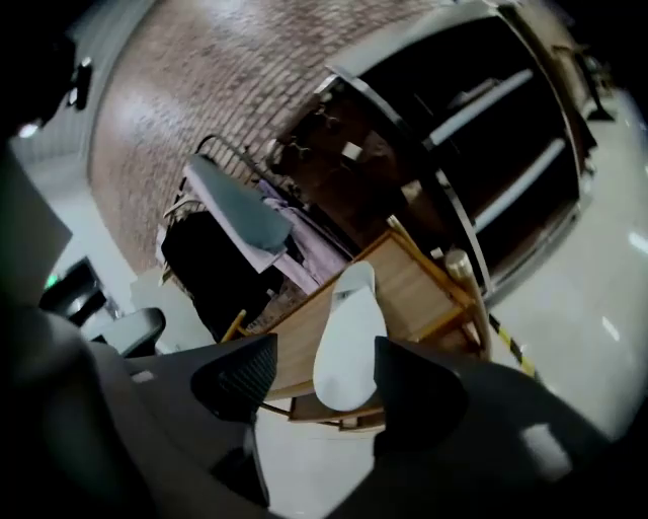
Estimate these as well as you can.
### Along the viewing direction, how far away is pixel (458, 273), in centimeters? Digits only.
12.2

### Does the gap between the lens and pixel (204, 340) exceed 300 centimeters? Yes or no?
No

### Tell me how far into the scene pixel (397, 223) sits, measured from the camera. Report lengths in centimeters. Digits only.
32.5

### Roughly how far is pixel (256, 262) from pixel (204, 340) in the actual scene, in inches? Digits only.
54.9

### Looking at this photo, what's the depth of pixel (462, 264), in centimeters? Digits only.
11.7

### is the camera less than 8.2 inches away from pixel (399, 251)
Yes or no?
No

